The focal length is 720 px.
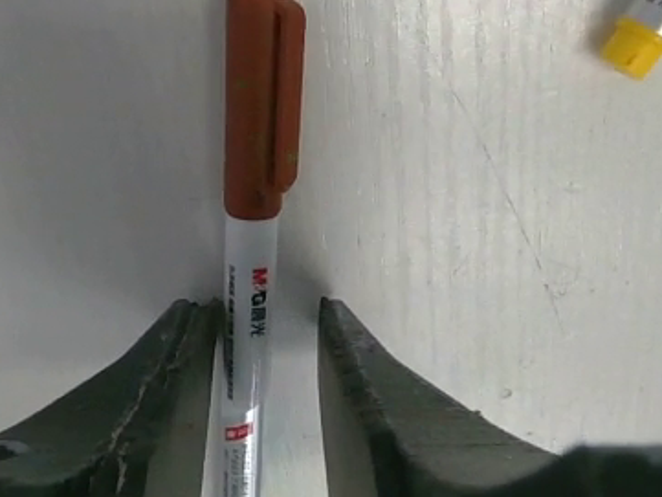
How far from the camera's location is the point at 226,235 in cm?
13.6

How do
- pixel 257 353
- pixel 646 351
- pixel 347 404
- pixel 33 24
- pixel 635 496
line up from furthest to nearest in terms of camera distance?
pixel 646 351
pixel 257 353
pixel 33 24
pixel 347 404
pixel 635 496

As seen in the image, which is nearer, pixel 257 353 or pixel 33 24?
pixel 33 24

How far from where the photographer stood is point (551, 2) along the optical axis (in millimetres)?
132

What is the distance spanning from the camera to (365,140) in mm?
139

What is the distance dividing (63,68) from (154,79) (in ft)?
0.06

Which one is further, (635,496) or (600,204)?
(600,204)

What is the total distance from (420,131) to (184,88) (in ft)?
0.15

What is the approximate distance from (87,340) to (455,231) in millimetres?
81

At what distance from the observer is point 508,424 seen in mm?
172

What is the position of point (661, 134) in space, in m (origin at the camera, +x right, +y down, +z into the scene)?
(0.064, -0.022, 0.146)

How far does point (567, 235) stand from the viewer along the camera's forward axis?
6.01 inches

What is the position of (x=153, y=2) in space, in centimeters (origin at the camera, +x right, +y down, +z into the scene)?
(-3.1, -4.4, 12.4)

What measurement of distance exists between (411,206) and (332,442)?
55 mm

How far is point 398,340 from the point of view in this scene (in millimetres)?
159

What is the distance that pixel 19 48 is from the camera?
0.407 feet

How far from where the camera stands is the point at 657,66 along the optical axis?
0.14 meters

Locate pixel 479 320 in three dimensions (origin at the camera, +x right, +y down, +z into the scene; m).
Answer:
(0.032, 0.015, 0.159)

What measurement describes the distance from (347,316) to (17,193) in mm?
68

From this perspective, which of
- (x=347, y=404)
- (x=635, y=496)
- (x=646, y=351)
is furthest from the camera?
(x=646, y=351)

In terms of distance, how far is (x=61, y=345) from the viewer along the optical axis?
15.0cm

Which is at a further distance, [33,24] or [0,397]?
[0,397]

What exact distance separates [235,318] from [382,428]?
65 mm
